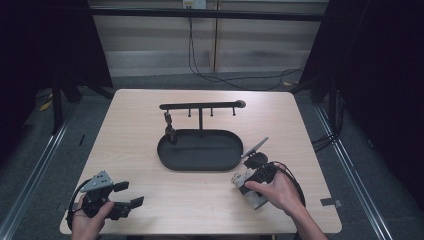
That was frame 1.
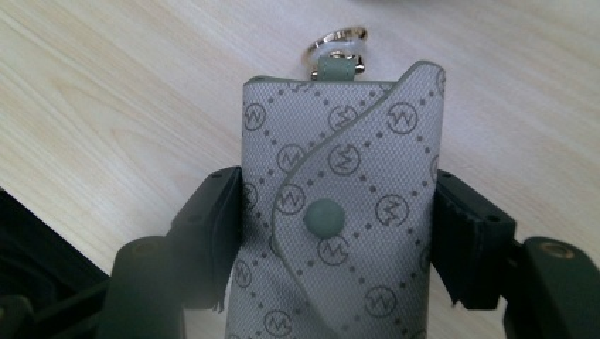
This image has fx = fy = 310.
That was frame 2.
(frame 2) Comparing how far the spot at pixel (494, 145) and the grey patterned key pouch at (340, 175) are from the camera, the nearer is the grey patterned key pouch at (340, 175).
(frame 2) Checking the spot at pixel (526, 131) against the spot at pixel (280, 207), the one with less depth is the spot at pixel (280, 207).
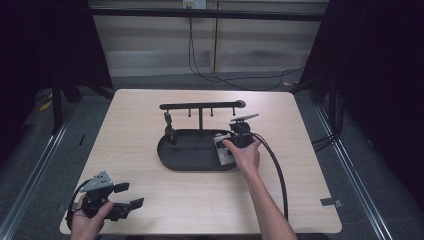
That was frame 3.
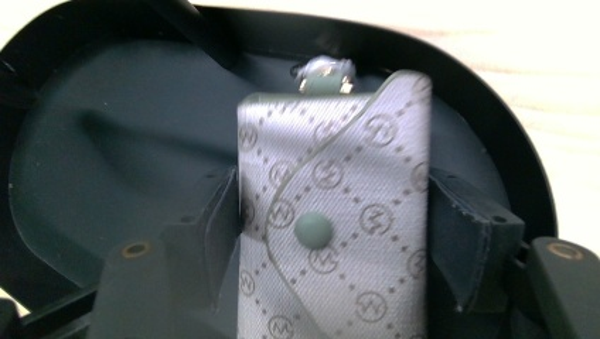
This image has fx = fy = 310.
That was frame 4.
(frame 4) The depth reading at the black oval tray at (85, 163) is 18 cm.
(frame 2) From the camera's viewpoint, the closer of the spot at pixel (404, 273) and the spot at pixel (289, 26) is the spot at pixel (404, 273).
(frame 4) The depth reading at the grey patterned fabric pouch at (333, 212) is 8 cm.
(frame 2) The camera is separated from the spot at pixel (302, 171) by 7 cm.
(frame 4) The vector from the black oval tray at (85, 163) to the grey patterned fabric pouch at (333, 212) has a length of 17 cm.
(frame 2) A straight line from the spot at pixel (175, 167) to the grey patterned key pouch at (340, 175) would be 12 cm long.
